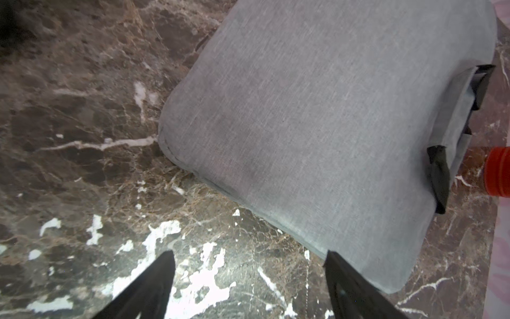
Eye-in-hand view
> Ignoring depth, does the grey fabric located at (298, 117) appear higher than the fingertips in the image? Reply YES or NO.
YES.
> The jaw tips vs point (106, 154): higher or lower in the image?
Lower.
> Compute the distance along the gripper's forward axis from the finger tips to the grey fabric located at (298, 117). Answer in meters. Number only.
0.085
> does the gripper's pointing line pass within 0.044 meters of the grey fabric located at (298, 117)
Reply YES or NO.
NO.
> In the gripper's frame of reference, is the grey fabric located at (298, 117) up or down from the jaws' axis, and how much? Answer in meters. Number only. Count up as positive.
0.050
